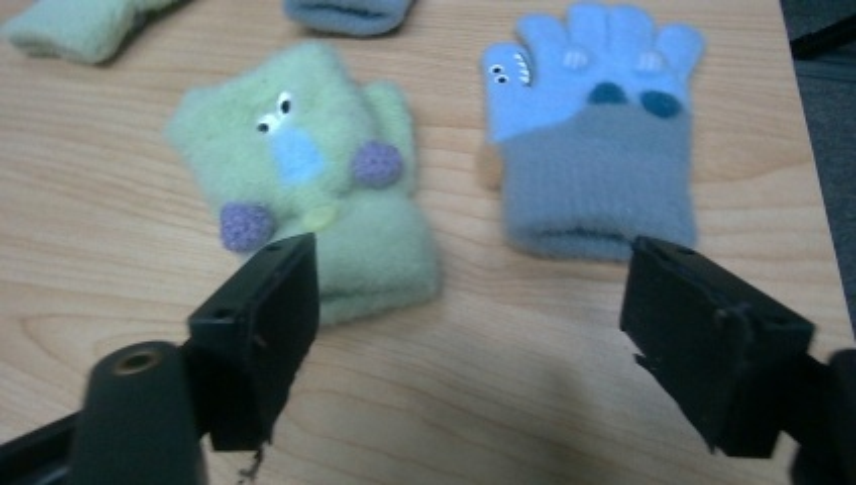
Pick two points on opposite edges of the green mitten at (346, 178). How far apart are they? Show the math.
Real size ≈ 7.0 cm
Edge pixels: (221, 233), (415, 148)
Size in the image = √((415 − 221)² + (233 − 148)²) = 212 px
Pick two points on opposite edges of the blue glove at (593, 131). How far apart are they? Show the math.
Real size ≈ 7.0 cm
Edge pixels: (486, 127), (690, 135)
Size in the image = √((690 − 486)² + (135 − 127)²) = 204 px
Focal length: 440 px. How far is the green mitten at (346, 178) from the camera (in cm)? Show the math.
Distance = focal length × real size / size in the image = 440 × 7.0 / 212 = 14.5 cm
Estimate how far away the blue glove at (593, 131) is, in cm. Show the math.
Distance = focal length × real size / size in the image = 440 × 7.0 / 204 = 15.1 cm
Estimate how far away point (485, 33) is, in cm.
20.5
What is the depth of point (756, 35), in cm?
18.8
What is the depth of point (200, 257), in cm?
15.2
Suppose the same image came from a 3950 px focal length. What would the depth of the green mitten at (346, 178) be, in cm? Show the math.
Distance = focal length × real size / size in the image = 3950 × 7.0 / 212 = 130.4 cm
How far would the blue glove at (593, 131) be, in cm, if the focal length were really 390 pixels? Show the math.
Distance = focal length × real size / size in the image = 390 × 7.0 / 204 = 13.4 cm
